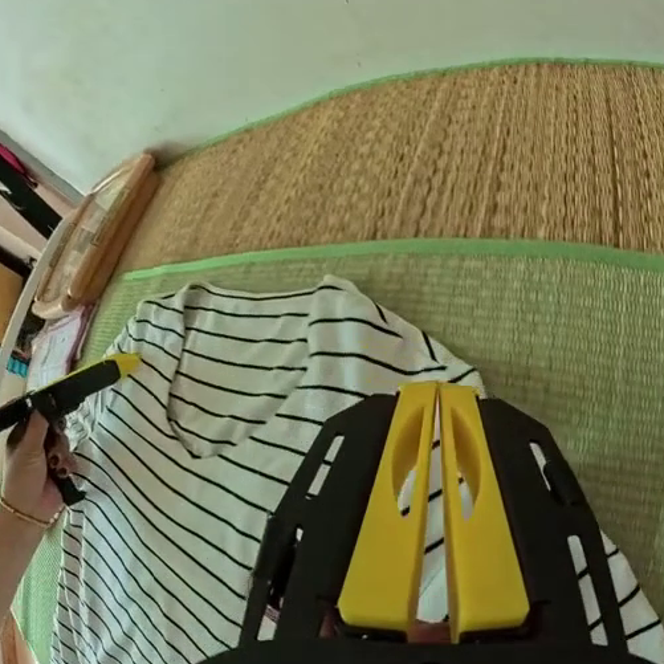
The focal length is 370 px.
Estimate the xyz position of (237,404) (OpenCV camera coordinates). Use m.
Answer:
(-0.077, 0.056, 0.298)

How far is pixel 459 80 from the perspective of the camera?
0.339 m

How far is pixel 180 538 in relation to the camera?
0.914ft

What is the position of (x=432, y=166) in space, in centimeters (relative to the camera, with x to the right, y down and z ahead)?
(7.8, -14.2, 29.5)

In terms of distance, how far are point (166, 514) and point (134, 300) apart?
317 mm

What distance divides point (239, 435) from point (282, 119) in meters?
0.430

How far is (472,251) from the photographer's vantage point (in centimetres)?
23.7

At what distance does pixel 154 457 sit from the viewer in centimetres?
33.6

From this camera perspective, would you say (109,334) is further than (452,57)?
Yes

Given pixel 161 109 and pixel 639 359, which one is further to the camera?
pixel 161 109

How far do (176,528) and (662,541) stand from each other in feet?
1.142

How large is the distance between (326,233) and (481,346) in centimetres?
18.0

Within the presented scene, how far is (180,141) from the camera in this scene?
64.3 cm

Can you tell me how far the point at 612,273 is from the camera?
0.177m

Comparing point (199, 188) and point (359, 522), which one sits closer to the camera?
point (359, 522)

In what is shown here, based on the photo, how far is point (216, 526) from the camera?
0.855 feet

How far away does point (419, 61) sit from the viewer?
1.215ft

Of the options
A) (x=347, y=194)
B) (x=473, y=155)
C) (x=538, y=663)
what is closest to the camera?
(x=538, y=663)

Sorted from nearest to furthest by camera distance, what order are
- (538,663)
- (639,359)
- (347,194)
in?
1. (538,663)
2. (639,359)
3. (347,194)

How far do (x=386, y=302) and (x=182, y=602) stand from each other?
293mm

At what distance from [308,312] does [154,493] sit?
0.223 m

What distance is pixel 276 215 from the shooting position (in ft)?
1.261

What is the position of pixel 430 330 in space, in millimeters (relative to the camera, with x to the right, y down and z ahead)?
(62, -2, 231)
